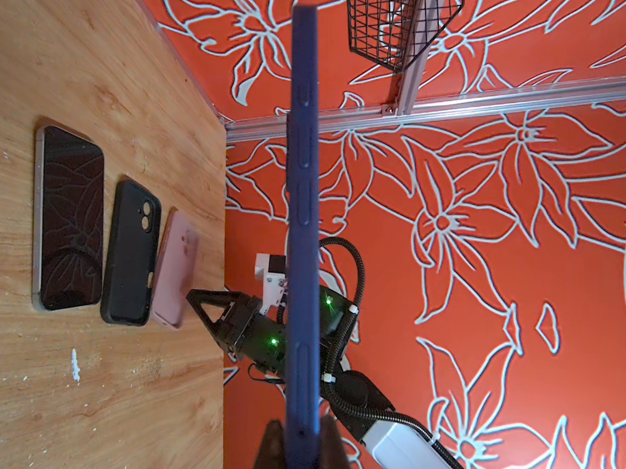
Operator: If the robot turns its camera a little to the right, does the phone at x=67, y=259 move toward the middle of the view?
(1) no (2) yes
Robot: (1) no
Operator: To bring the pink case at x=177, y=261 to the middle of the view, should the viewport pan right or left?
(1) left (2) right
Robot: (1) left
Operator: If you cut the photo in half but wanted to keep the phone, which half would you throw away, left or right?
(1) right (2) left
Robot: (1) right
